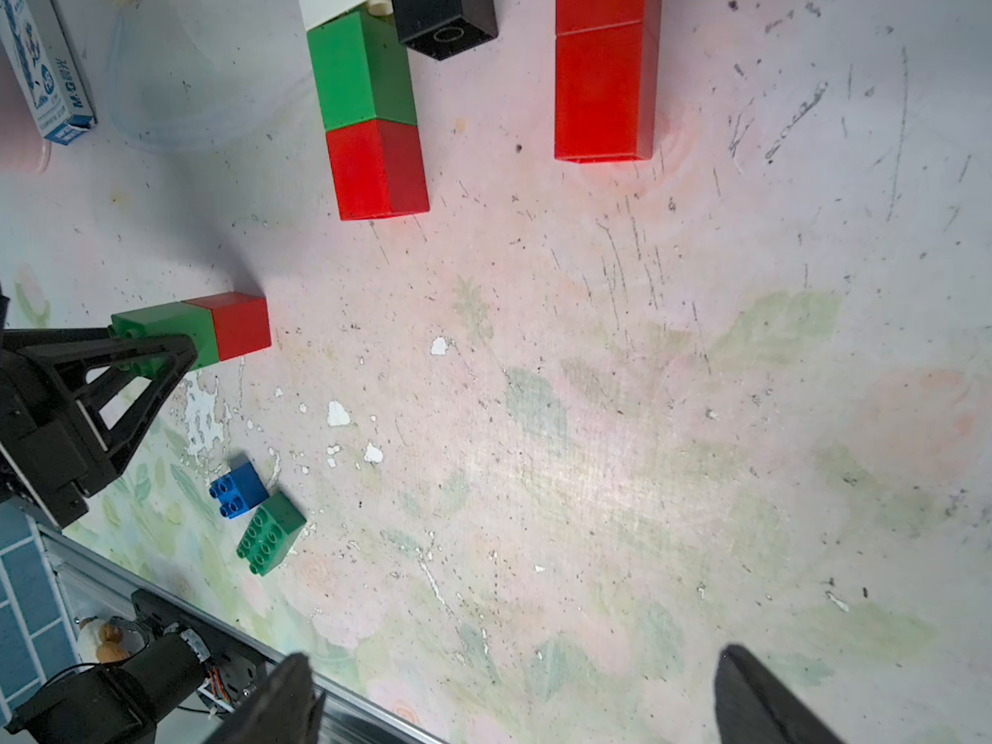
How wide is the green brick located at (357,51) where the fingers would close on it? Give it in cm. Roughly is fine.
4
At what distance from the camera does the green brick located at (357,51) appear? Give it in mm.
220
